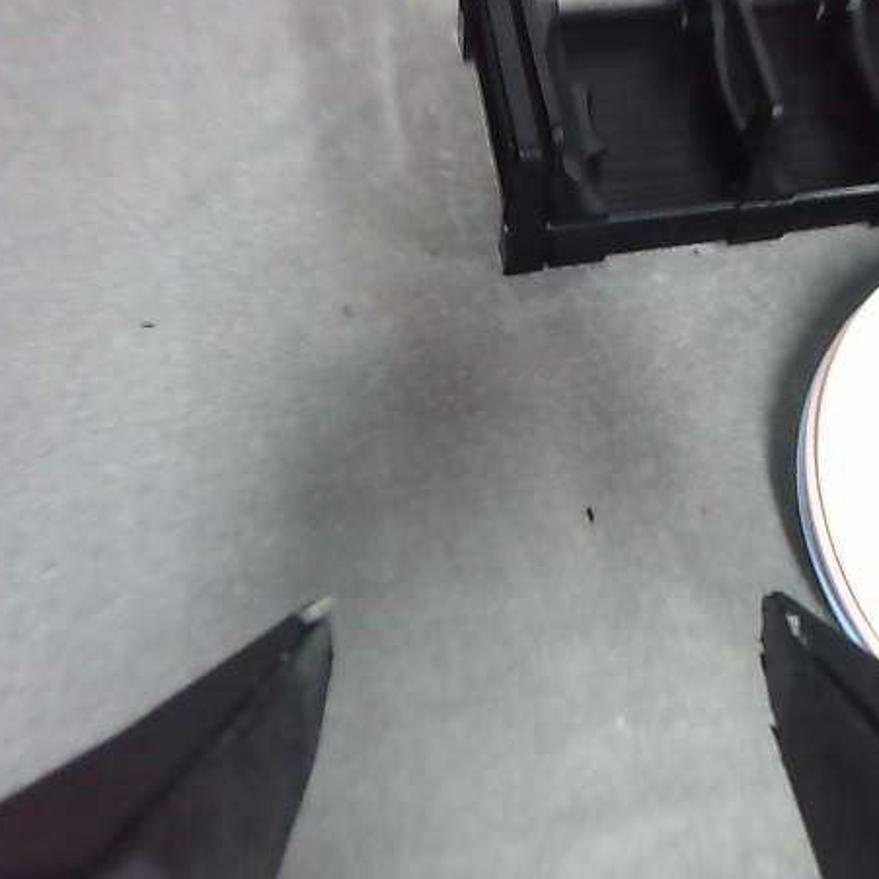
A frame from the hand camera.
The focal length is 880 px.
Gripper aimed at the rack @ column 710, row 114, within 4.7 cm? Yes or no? no
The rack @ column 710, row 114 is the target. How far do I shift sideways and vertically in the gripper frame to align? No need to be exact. right 7 cm; up 6 cm
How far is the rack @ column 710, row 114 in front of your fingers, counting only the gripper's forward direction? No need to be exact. 30 cm
